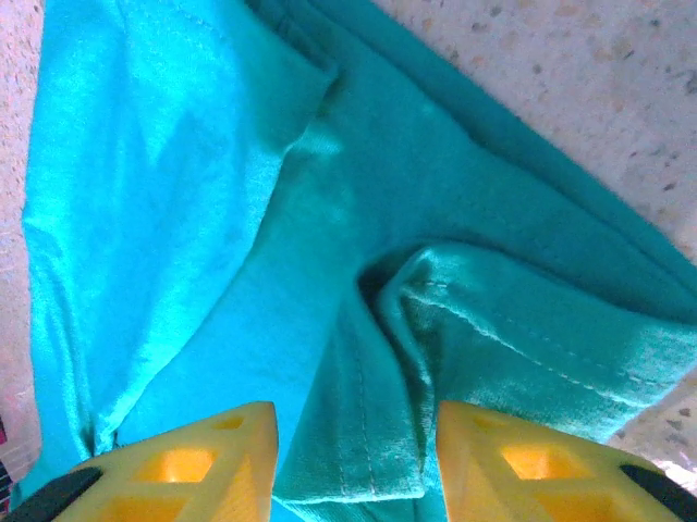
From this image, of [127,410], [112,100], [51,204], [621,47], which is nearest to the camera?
[621,47]

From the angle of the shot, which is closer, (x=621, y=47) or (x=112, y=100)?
(x=621, y=47)

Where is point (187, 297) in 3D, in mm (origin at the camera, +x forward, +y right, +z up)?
(150, -57, -11)

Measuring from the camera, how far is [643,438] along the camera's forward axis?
0.272 feet

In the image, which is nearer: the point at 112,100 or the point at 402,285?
the point at 402,285

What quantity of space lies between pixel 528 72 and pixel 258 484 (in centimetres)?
9.0

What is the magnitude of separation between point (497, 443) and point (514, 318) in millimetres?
25

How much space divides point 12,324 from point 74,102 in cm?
29.7

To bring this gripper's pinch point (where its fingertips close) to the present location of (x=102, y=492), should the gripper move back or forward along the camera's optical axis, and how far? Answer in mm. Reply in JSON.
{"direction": "back", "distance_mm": 35}

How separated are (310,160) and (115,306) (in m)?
0.147

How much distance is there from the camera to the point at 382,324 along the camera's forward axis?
99mm

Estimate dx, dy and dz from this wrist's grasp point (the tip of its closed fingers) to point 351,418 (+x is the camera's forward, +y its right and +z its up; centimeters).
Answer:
(0.6, -0.1, -0.1)

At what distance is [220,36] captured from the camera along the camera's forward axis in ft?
0.321

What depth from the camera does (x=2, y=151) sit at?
0.244 m

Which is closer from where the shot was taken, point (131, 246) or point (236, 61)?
point (236, 61)

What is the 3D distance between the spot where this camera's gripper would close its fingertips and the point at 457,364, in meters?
0.026

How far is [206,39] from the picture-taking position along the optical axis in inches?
3.94

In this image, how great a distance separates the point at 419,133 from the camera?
87mm

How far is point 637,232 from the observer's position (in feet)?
0.237

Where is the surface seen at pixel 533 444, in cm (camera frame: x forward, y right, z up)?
(7.1, 3.1, -3.0)

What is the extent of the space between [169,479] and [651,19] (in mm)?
107

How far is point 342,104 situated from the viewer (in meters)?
0.096

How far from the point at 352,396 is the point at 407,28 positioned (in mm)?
80

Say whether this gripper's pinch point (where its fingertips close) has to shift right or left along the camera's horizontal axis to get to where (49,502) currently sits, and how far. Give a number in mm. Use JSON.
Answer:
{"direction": "left", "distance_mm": 41}

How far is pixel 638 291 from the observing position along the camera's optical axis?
0.074m

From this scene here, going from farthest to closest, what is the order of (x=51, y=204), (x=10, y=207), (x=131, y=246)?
1. (x=10, y=207)
2. (x=51, y=204)
3. (x=131, y=246)

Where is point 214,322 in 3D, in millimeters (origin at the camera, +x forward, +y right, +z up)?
(160, -51, -21)
